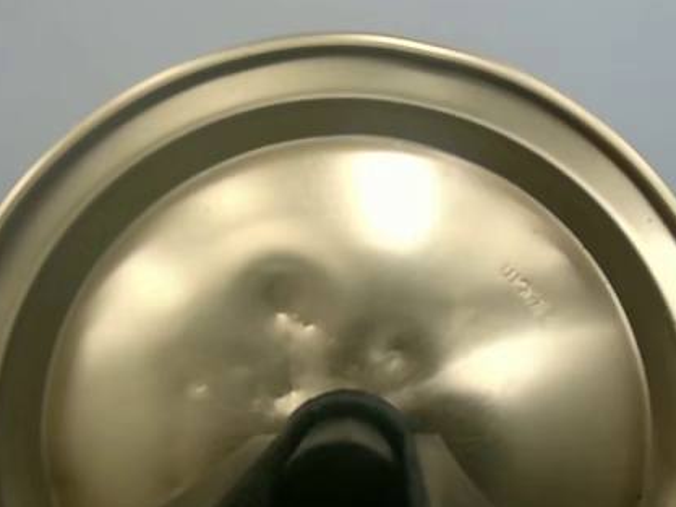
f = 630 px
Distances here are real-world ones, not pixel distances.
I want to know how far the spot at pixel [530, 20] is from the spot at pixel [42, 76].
About 267mm.
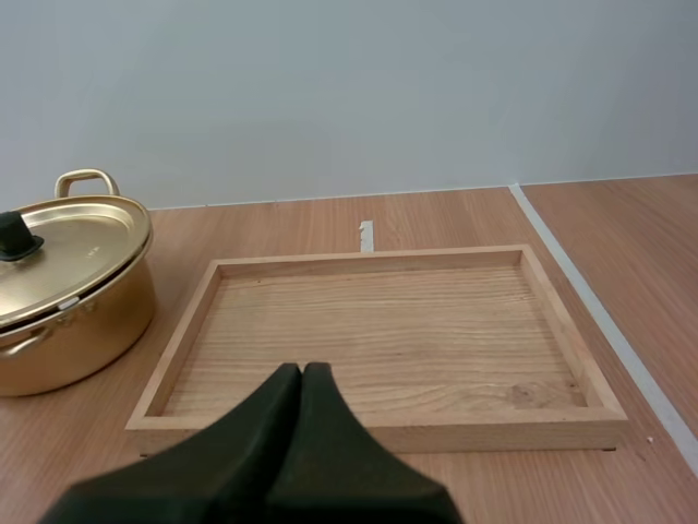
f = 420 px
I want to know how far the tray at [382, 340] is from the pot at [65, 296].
About 193mm.
